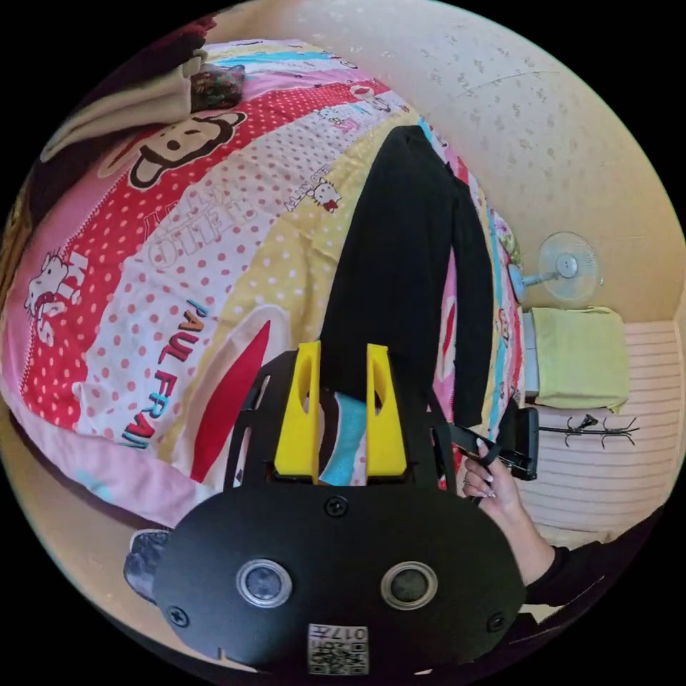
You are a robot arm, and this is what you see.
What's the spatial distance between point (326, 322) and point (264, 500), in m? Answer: 0.196
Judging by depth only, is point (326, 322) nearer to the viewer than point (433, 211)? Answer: Yes.
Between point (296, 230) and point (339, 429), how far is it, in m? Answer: 0.241
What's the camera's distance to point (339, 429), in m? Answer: 0.226
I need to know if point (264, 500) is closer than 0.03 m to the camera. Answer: No.
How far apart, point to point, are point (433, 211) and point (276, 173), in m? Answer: 0.321
